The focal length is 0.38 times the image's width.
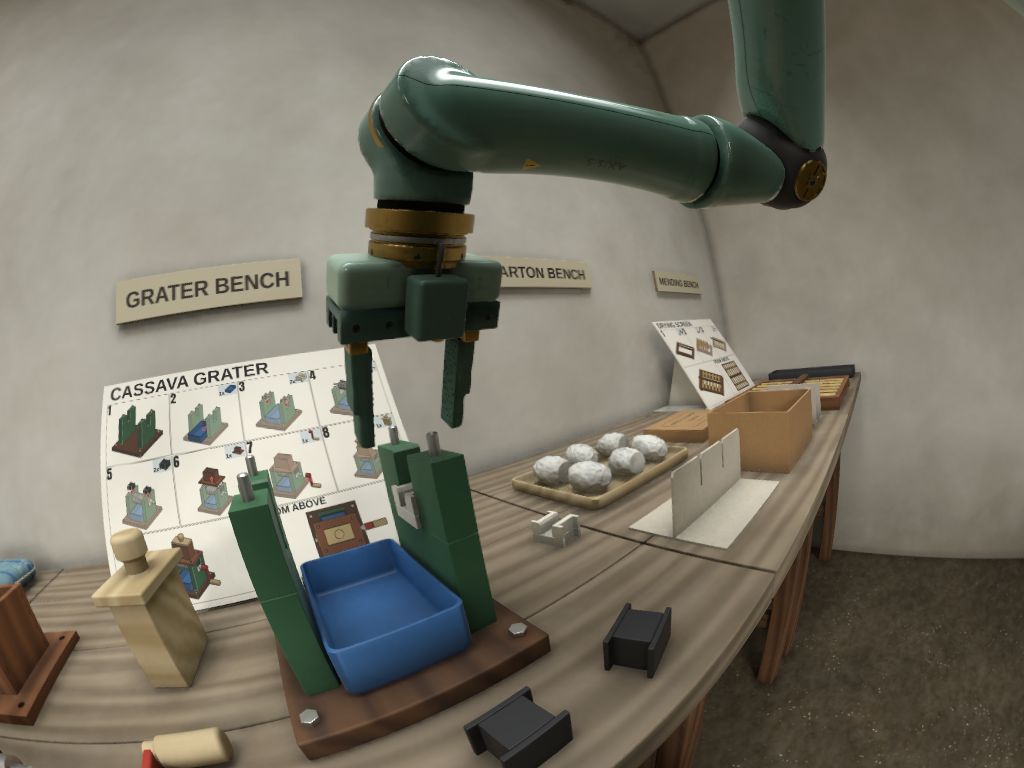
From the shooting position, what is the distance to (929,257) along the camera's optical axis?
0.728 meters

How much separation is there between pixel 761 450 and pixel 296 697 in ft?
1.912

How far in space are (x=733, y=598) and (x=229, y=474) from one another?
51.8 centimetres

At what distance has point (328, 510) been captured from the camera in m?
0.396

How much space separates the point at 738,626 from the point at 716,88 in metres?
1.979

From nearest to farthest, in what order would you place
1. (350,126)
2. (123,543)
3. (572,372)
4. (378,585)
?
(123,543) → (378,585) → (350,126) → (572,372)

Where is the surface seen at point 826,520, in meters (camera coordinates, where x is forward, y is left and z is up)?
(1.105, -1.237, -0.537)

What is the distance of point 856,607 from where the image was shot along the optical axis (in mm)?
780

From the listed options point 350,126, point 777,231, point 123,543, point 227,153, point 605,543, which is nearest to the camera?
point 123,543

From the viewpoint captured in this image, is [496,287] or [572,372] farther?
[572,372]

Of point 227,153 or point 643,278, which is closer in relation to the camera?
point 227,153

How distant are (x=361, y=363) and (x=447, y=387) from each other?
8.1 centimetres

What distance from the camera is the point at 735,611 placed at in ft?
0.716

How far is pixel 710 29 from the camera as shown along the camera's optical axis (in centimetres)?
111.3

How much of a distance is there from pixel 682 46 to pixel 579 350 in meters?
1.742

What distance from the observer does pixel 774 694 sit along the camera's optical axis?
2.062ft

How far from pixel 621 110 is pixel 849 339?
1477mm

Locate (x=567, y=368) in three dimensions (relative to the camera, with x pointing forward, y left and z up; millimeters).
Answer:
(924, -133, 37)

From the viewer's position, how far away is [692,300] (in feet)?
4.384

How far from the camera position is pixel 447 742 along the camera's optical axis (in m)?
0.150

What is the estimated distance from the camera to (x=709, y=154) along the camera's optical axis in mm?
211

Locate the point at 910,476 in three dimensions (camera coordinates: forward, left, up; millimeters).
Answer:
(875, -1503, -349)

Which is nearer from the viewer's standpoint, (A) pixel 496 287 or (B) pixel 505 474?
(A) pixel 496 287
